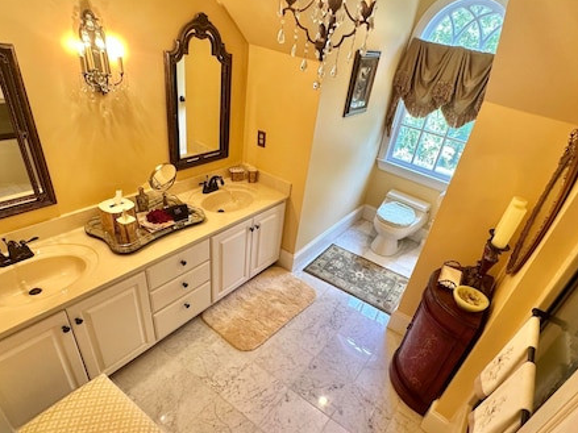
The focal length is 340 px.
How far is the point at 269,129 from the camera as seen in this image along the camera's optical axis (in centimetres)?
279

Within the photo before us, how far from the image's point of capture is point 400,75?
10.7 ft

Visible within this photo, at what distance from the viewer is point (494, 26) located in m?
2.85

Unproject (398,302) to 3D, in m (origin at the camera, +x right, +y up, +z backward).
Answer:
(0.96, -0.75, -2.87)

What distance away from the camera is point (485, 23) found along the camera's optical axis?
2893mm

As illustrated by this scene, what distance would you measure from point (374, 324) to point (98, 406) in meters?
1.90

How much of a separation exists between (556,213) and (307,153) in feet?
5.45

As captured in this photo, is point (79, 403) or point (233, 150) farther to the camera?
point (233, 150)

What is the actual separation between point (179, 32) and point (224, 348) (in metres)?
2.03

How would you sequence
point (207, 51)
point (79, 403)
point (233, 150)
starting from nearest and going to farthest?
1. point (79, 403)
2. point (207, 51)
3. point (233, 150)

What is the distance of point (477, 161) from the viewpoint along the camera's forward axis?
187cm

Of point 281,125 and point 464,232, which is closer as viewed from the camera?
point 464,232

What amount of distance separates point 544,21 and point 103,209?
225 centimetres

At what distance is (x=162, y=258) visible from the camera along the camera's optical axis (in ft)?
6.61

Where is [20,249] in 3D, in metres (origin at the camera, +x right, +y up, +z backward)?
(-1.33, -0.18, -1.81)

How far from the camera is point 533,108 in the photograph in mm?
1648

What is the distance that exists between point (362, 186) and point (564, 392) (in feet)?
10.7

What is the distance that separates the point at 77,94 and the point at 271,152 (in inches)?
52.7

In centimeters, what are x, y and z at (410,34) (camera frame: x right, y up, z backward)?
(110, 161, -314)

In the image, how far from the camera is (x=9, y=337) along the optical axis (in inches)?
58.9

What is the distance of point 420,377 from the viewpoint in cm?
195

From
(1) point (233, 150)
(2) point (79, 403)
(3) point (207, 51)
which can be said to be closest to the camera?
(2) point (79, 403)

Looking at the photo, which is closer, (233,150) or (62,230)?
(62,230)
